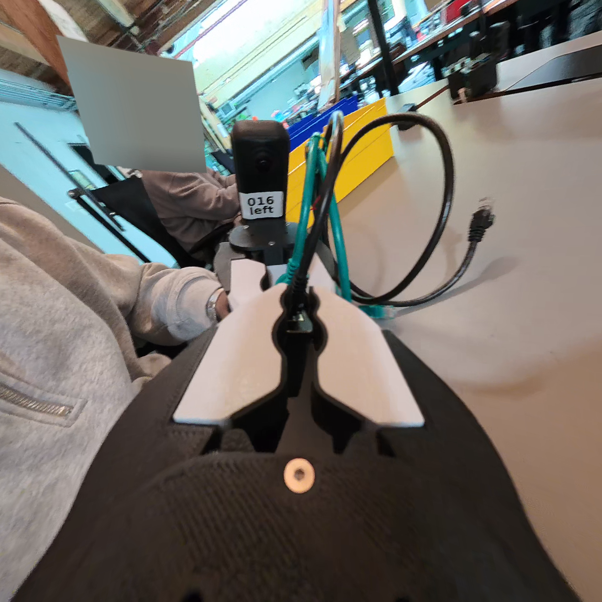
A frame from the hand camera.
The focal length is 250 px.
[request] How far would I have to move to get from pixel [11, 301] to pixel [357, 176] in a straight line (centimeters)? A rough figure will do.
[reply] 53 centimeters
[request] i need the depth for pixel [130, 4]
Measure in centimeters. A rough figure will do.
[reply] 411 centimeters
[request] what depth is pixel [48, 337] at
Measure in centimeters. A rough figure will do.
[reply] 23 centimeters
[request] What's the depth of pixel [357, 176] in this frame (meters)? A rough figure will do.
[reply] 0.51 meters
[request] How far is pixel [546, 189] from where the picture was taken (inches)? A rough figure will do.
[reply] 10 inches
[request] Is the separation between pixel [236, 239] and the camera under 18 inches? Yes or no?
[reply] yes
